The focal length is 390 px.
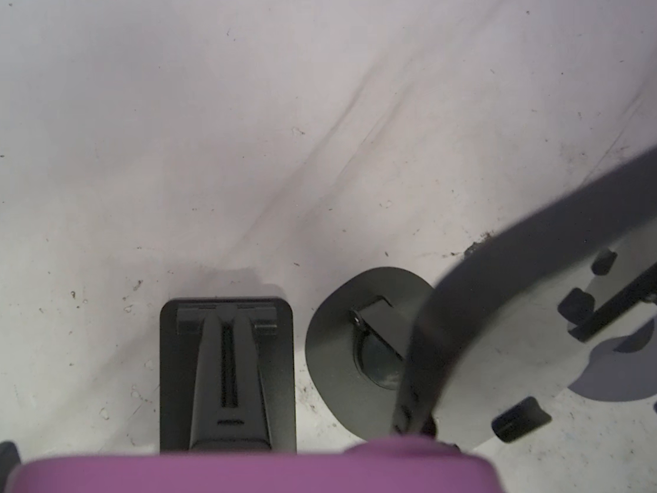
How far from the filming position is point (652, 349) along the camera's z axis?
0.882 ft

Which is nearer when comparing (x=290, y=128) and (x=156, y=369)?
(x=156, y=369)

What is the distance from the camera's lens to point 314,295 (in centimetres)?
22.2

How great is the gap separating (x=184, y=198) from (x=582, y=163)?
226mm

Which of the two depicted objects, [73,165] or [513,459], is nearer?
[73,165]

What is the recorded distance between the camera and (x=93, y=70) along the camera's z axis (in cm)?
19.6

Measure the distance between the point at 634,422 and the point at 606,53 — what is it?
194mm

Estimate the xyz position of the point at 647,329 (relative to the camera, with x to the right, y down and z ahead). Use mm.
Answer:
(164, 41, 264)

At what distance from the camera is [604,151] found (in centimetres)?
27.1

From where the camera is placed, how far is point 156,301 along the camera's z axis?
19.8 centimetres

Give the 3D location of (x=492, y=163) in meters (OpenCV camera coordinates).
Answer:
(0.087, -0.044, 0.253)

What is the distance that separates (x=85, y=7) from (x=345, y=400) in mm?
251

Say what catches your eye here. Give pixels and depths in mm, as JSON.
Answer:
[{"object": "purple-cased phone", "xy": [252, 489], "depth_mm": 50}, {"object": "phone stand", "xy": [227, 369], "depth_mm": 151}]

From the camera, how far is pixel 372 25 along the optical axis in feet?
0.789

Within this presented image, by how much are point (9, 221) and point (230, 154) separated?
12.6 cm

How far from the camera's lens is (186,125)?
20.9cm

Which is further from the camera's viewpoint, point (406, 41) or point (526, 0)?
point (526, 0)

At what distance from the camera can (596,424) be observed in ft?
0.845
